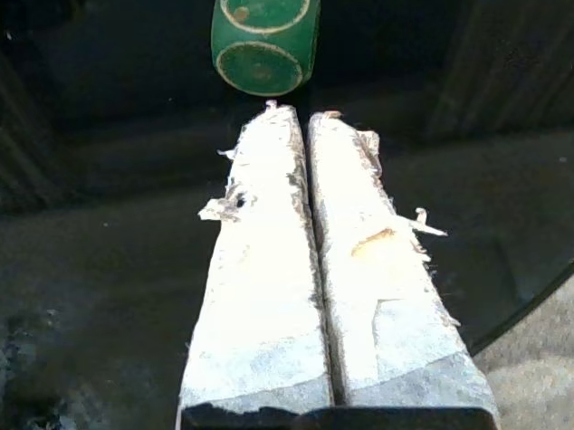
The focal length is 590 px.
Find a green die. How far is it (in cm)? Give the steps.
Position in the image: (263, 33)
Edge pixels: (211, 26), (316, 36)
Size in pixels = sqrt((316 - 211)^2 + (36 - 26)^2) = 105 px
True size: about 5.3 cm
Depth = focal length * true size / size in pixels = 590 * 5.3 / 105 = 29.8 cm
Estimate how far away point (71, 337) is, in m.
0.268
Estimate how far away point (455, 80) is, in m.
0.324
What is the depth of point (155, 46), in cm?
34.9
